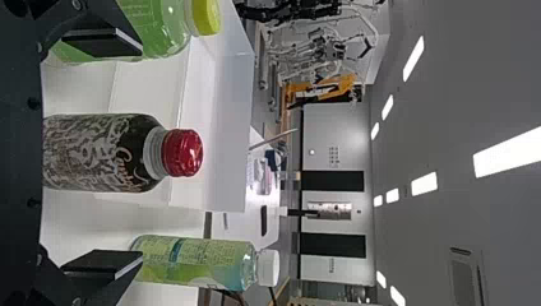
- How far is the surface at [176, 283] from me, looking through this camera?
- around 32 cm
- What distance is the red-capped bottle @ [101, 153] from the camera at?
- around 20 cm
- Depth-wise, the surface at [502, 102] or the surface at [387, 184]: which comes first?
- the surface at [502, 102]
